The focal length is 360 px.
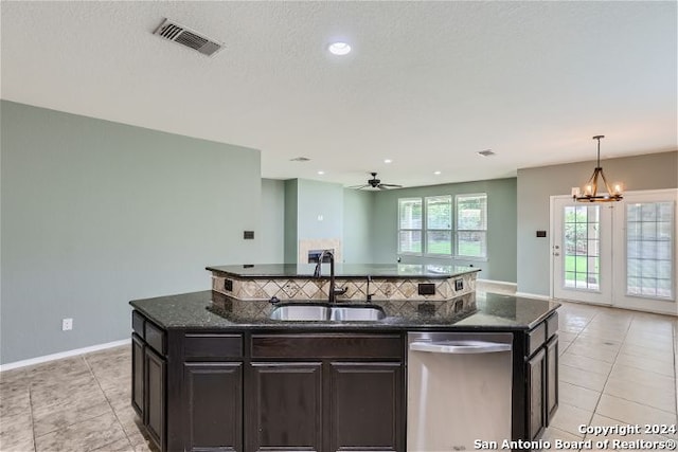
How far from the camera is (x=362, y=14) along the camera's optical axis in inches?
79.8

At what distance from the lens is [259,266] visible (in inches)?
127

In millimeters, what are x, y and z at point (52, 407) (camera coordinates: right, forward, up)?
(-2177, 2717, -1376)

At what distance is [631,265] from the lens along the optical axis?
19.5 feet

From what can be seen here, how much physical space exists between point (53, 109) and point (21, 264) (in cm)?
158

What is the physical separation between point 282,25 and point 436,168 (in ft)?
18.2

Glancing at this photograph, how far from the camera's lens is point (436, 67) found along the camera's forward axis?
2.67 m

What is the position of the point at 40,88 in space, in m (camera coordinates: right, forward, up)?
(-2.59, 3.10, 1.20)

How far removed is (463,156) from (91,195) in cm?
525

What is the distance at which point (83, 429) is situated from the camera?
243cm

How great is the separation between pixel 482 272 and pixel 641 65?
6.99m

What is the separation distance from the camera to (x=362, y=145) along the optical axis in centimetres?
517

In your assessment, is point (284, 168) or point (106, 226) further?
point (284, 168)

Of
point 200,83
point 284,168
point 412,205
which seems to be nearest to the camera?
point 200,83

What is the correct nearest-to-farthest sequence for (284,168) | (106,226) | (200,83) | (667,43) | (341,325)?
(341,325)
(667,43)
(200,83)
(106,226)
(284,168)

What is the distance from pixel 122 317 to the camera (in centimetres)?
417

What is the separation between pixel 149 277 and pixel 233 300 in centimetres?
234

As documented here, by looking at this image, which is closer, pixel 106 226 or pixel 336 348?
pixel 336 348

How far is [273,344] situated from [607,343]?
4.30m

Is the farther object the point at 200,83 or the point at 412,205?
the point at 412,205

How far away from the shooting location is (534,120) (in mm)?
3930

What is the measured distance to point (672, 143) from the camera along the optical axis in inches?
197

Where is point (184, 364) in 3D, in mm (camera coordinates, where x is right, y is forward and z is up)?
(-831, 1928, -748)
